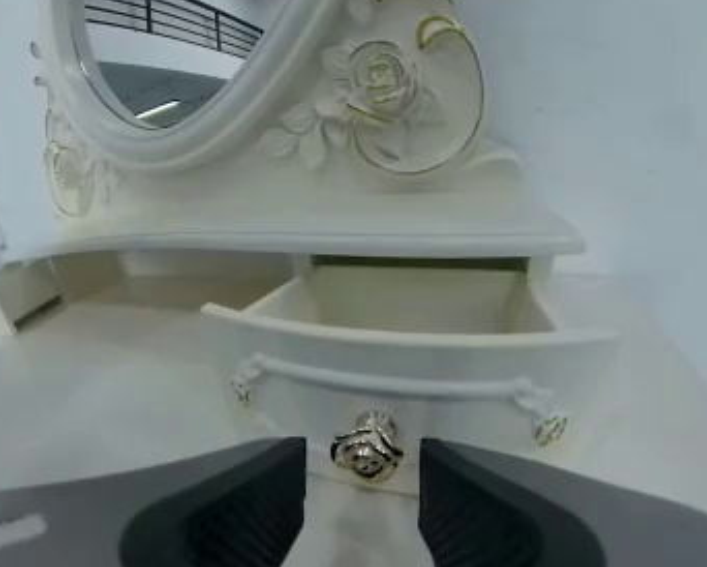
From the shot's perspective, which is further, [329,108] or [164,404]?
[329,108]

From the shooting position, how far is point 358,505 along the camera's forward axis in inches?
4.61

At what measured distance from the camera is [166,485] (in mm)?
56

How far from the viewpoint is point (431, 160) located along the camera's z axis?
0.849 feet

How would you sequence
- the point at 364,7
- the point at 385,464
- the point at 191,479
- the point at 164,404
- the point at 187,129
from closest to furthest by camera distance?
the point at 191,479 → the point at 385,464 → the point at 164,404 → the point at 364,7 → the point at 187,129

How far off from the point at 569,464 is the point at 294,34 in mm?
364

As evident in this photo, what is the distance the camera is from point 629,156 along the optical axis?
0.723 ft

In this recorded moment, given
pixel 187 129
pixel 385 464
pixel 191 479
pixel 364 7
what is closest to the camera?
pixel 191 479

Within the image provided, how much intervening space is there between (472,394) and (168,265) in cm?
43.6

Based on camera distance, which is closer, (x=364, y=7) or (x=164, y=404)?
(x=164, y=404)

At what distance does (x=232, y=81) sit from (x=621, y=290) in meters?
0.437

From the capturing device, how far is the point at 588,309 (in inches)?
9.14

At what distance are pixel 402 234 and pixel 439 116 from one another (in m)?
0.144

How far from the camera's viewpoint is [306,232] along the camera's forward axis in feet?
0.610

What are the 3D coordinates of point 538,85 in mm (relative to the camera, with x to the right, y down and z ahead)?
(163, -179, 228)

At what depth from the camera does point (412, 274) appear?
19.6cm

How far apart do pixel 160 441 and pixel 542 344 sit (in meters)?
0.204

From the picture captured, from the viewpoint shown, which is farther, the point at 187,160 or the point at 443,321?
the point at 187,160

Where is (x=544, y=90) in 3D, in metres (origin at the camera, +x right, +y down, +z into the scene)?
(0.168, -0.175, 0.228)

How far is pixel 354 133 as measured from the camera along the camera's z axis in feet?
0.884

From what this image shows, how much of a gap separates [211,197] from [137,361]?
0.196 m

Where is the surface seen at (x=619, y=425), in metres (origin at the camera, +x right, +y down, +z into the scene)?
(0.145, 0.077, 0.128)

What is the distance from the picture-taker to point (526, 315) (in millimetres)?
161
